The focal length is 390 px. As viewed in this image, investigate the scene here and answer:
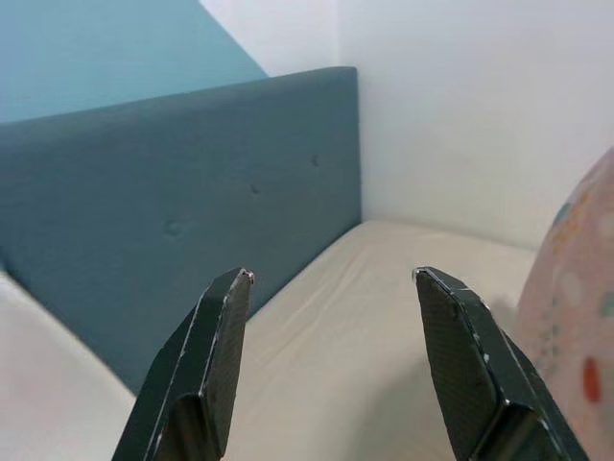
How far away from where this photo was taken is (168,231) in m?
0.61

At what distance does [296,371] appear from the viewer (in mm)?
629

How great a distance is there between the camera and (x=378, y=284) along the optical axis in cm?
78.4

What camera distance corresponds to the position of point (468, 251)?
813mm

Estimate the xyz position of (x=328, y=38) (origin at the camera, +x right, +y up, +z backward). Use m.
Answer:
(0.045, 0.459, -0.930)

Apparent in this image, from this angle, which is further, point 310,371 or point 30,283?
point 310,371

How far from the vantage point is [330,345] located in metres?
0.68

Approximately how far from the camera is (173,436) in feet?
0.21

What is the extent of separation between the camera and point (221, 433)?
0.249 ft

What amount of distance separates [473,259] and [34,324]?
73.7 centimetres

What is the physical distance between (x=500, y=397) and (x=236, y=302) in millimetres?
57

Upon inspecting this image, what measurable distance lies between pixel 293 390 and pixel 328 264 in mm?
297

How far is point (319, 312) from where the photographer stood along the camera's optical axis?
75.0 centimetres

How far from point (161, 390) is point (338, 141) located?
2.957 feet

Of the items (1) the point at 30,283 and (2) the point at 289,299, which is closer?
(1) the point at 30,283

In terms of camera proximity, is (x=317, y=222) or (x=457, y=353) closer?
(x=457, y=353)

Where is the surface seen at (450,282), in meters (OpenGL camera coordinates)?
(0.034, -0.013, -0.095)

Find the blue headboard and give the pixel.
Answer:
(173, 193)
